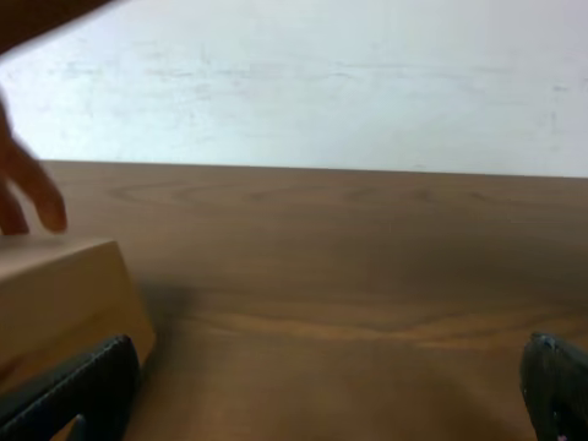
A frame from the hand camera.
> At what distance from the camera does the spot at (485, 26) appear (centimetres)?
roughly 48.9 centimetres
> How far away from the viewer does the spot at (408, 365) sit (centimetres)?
roughly 29.4 centimetres
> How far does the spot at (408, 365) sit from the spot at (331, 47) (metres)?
roughly 0.421 metres
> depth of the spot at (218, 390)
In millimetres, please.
roughly 286 millimetres
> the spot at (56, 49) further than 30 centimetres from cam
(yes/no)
yes
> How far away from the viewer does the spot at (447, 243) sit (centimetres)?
roughly 43.1 centimetres
